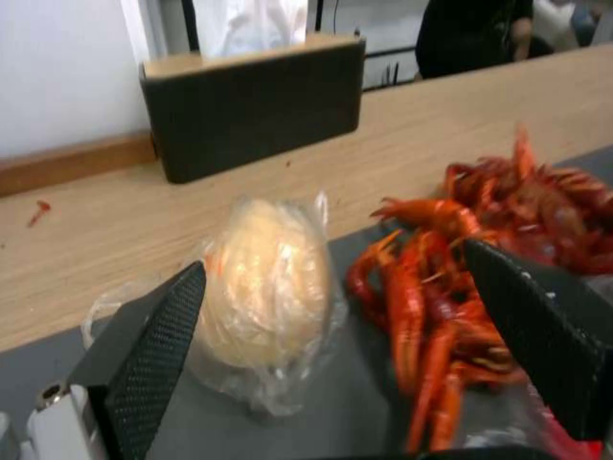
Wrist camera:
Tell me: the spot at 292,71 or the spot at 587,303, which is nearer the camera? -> spot at 587,303
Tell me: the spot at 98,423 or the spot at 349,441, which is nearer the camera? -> spot at 98,423
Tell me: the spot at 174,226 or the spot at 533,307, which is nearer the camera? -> spot at 533,307
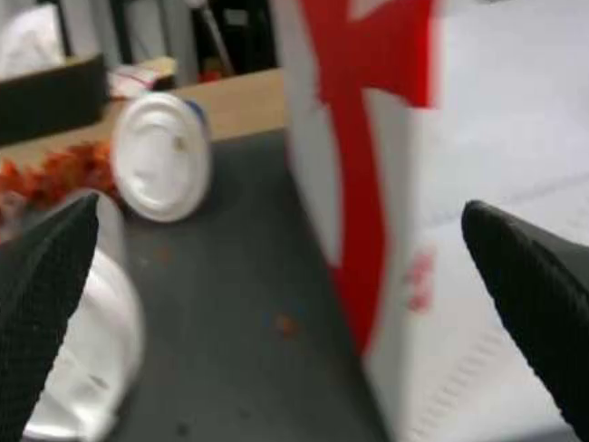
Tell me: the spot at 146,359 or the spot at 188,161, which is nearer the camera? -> spot at 146,359
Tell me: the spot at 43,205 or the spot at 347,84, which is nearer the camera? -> spot at 347,84
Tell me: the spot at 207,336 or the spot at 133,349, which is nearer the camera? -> spot at 133,349
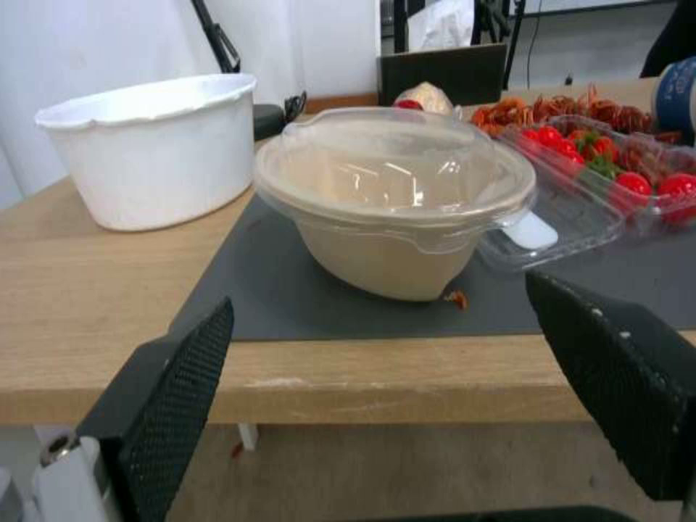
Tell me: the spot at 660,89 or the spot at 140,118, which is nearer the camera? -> spot at 140,118
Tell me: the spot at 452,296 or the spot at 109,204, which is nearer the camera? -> spot at 452,296
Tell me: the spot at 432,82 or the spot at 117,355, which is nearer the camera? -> spot at 117,355
